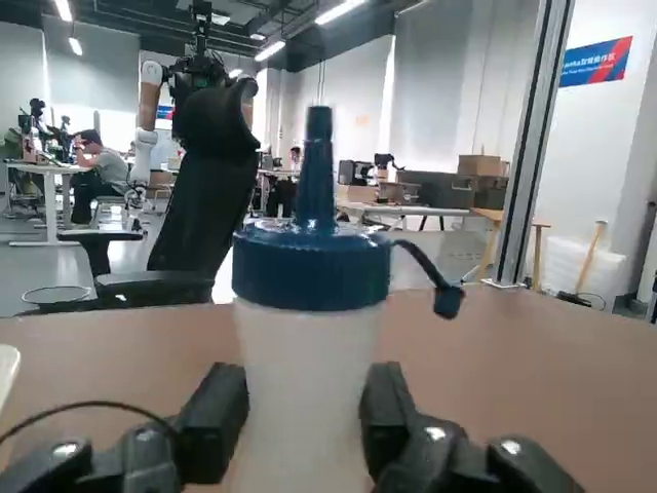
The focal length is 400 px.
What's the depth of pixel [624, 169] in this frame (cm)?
roughly 286.7 centimeters

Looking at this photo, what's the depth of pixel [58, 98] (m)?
roughly 5.657 meters

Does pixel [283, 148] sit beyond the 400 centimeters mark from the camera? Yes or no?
yes

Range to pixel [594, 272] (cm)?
roughly 300.7 centimeters

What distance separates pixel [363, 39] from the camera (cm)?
roughly 596.5 centimeters

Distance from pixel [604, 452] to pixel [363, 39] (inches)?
roughly 259.8 inches

